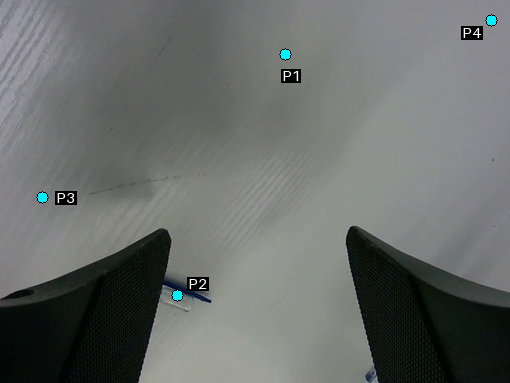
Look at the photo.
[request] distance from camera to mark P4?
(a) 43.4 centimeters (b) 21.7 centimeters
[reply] b
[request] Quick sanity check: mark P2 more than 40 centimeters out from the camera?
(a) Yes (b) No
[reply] b
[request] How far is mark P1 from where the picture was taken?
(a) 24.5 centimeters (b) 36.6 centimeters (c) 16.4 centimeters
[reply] c
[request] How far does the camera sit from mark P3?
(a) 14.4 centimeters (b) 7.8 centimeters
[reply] a
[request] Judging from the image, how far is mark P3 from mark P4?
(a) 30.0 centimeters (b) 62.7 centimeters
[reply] a
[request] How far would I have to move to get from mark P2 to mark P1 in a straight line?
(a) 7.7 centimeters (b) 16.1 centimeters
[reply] b
